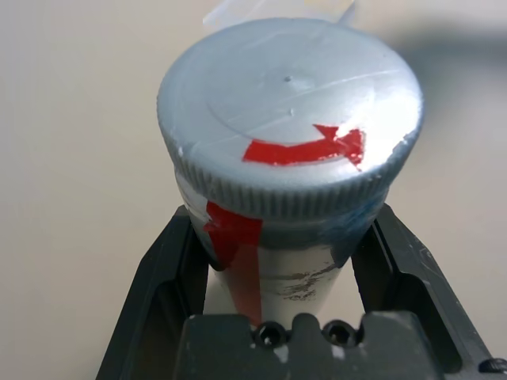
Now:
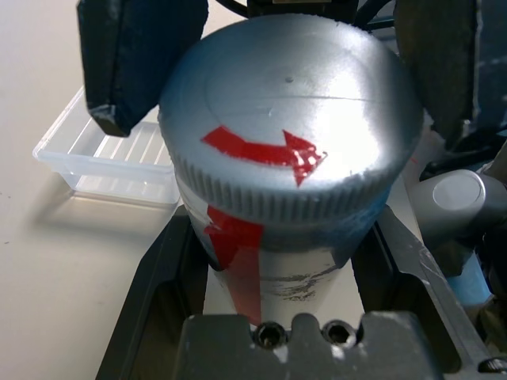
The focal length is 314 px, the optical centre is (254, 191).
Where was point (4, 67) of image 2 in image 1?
out of view
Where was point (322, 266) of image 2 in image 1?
on the gripper
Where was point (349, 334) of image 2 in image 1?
on the gripper
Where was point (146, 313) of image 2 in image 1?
on the gripper
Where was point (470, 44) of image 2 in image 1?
moved
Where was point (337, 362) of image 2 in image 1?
on the gripper
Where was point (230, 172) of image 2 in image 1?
moved
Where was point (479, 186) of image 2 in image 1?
out of view
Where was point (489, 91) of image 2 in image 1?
out of view
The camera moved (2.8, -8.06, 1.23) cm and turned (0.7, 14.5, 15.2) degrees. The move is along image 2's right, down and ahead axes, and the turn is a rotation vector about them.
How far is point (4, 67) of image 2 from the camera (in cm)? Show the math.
Match in image 1: out of view, so can't triangulate
Depth by eye ≈ 34.1 cm
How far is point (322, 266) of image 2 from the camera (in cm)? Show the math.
Match in image 1: it moves with the camera, so can't triangulate
Depth by eye ≈ 8.1 cm
